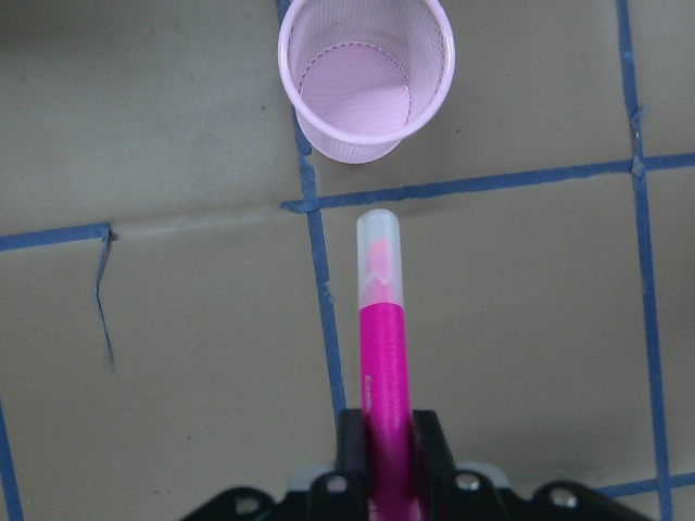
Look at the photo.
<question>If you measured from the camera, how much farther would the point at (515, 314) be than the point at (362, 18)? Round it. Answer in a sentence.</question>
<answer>The point at (515, 314) is more remote from the camera than the point at (362, 18) by 7 centimeters.</answer>
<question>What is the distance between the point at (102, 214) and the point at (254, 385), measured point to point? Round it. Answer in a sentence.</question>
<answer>Measured point to point, the point at (102, 214) and the point at (254, 385) are 16 centimeters apart.</answer>
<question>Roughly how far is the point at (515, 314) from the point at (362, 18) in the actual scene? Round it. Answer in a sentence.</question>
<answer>In the real scene, the point at (515, 314) and the point at (362, 18) are separated by 23 centimeters, point to point.</answer>
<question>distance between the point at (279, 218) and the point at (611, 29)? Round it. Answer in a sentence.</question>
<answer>Taking depth into account, the point at (279, 218) and the point at (611, 29) are 27 centimeters apart.</answer>
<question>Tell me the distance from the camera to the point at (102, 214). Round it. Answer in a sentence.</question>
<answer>From the lens, the point at (102, 214) is about 35 centimeters away.</answer>
